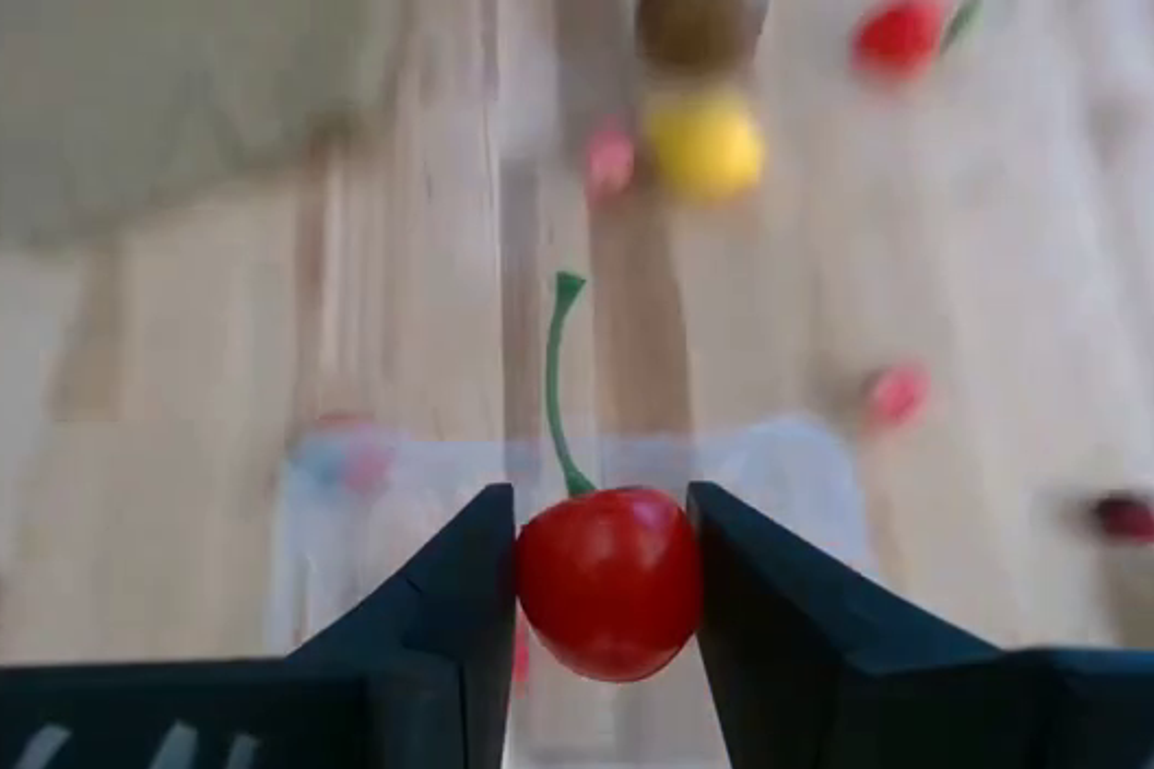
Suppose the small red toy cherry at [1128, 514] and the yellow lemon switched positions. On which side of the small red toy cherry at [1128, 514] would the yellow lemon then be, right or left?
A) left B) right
B
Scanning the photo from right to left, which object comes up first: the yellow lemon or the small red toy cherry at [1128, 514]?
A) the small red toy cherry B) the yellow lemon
A
